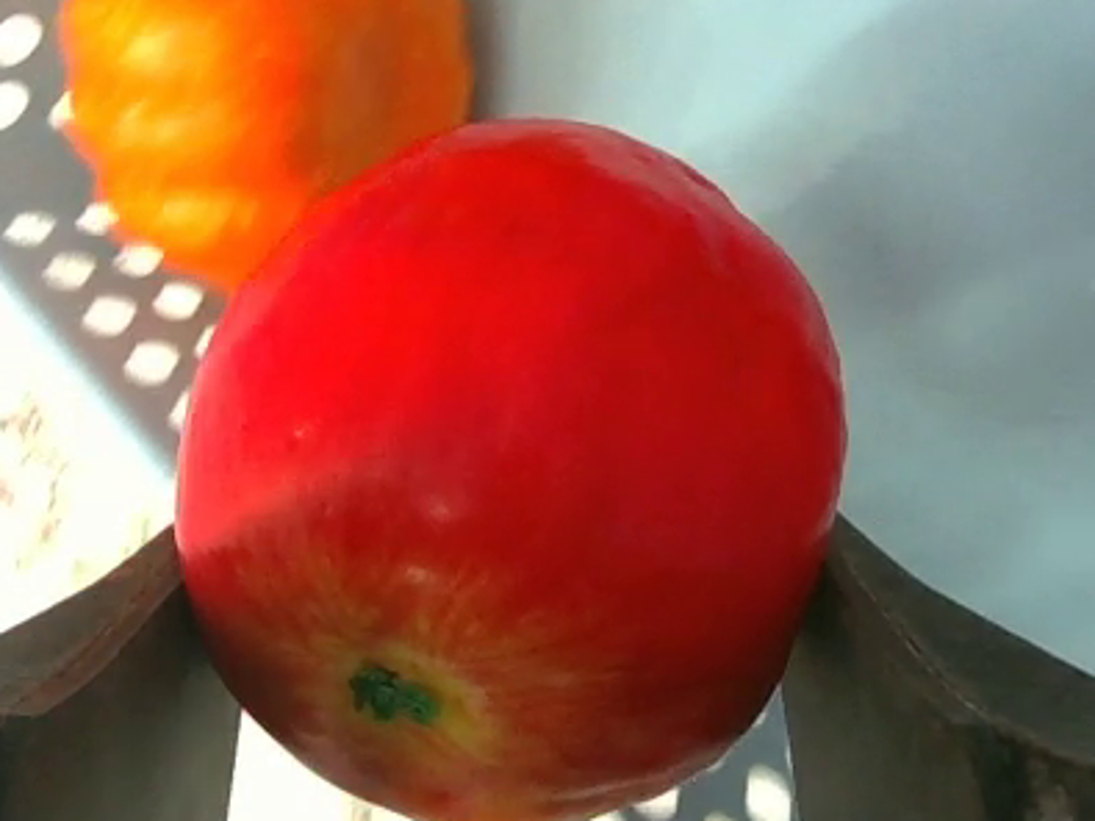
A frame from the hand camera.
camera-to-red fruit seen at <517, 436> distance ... 9.4 centimeters
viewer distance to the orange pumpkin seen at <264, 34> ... 18.1 centimeters
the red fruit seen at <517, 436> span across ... 6.5 centimeters
